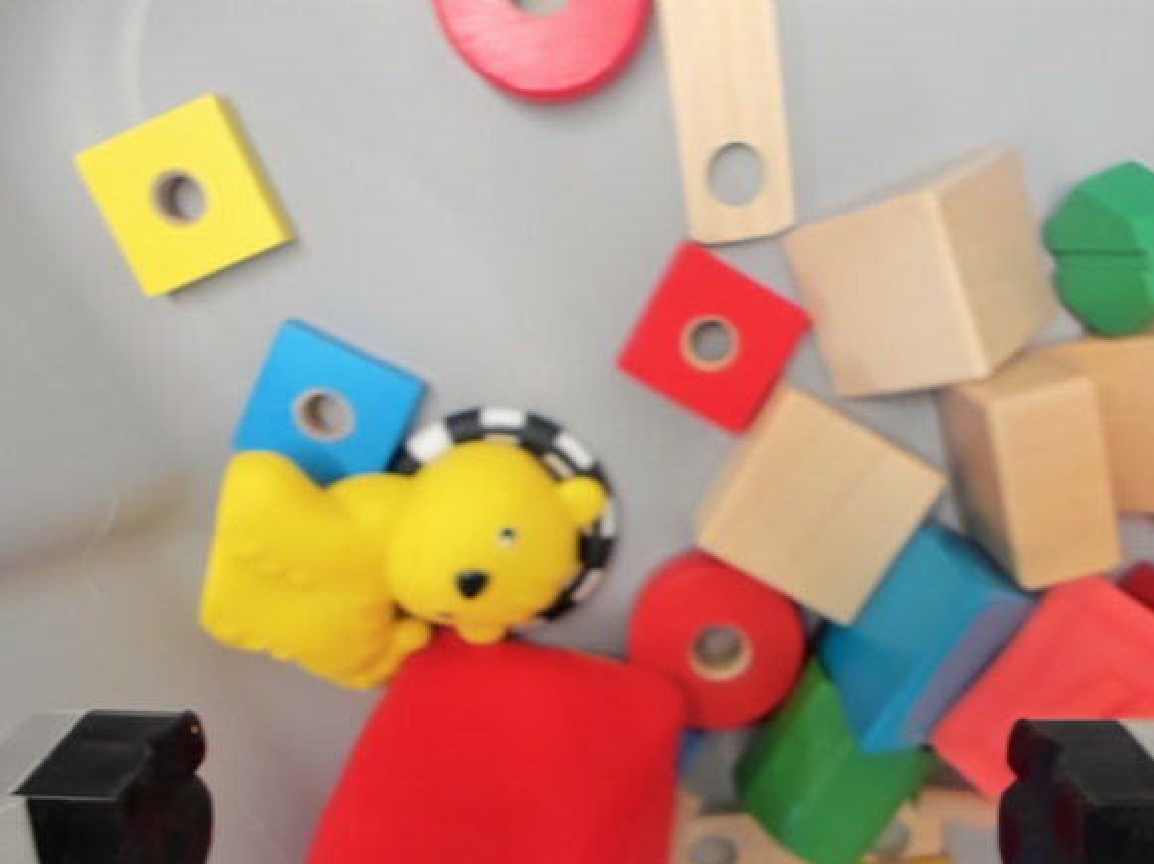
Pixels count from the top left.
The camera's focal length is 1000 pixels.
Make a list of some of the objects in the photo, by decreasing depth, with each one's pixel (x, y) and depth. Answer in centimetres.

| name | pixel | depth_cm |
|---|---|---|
| blue square block | [320, 402] | 24.8 |
| black white striped ring | [559, 449] | 24.7 |
| red wooden block | [712, 338] | 24.7 |
| natural wooden block | [813, 505] | 24.1 |
| yellow bear toy | [344, 580] | 23.0 |
| yellow square block | [134, 177] | 22.7 |
| wooden strip with hole | [723, 56] | 22.7 |
| natural wooden block | [940, 283] | 22.1 |
| red wooden block | [577, 50] | 21.7 |
| blue square block | [942, 612] | 21.6 |
| natural wooden block | [1025, 443] | 21.6 |

